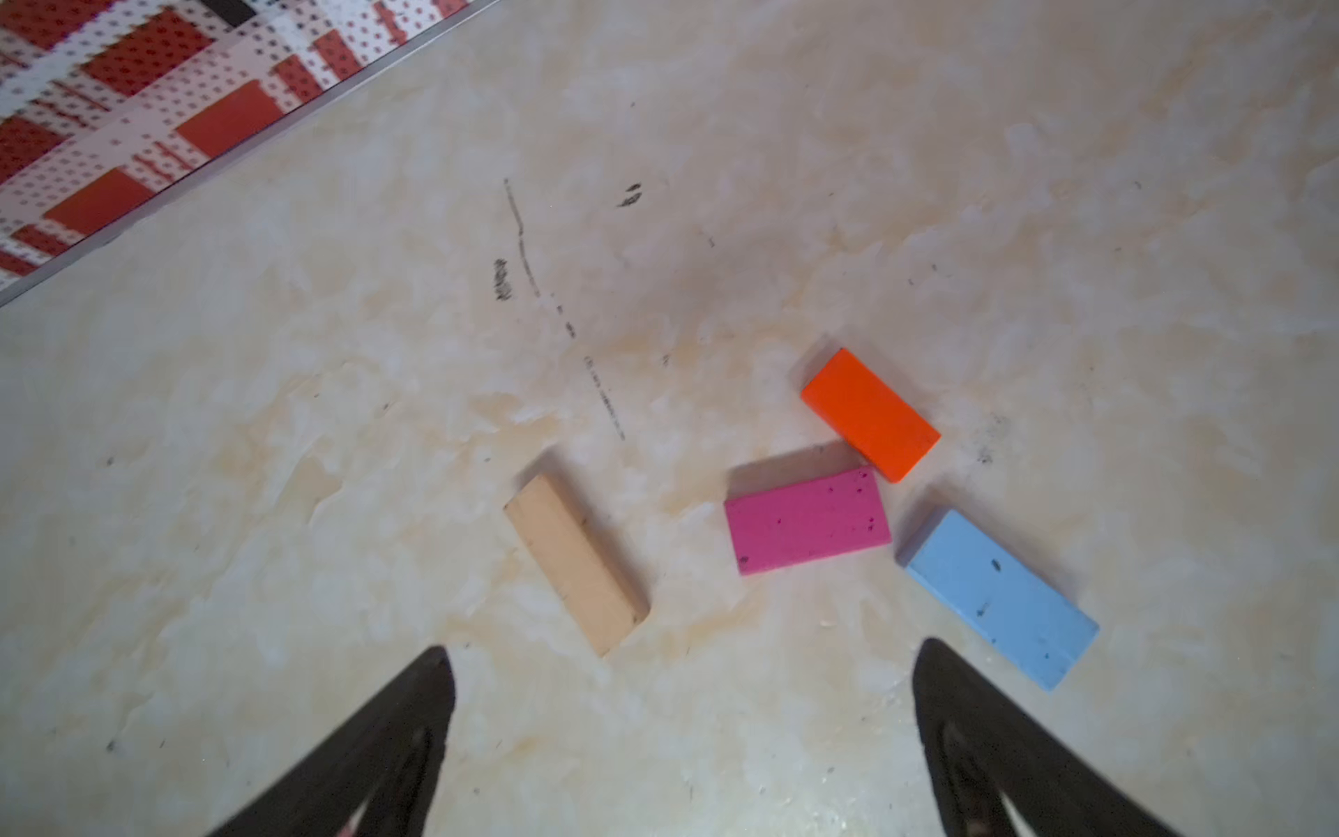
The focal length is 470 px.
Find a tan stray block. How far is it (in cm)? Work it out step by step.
Position in the image: (577, 565)
Opposite edges: (521, 490), (627, 633)
Apparent size = sqrt((627 - 521)**2 + (633 - 490)**2) = 178 px
Actual size ~ 7.4 cm
Distance from the camera = focal length * actual size / apparent size = 470 * 7.4 / 178 = 19.5 cm
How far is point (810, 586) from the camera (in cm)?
19.8
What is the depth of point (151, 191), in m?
0.323
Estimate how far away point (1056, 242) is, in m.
0.197
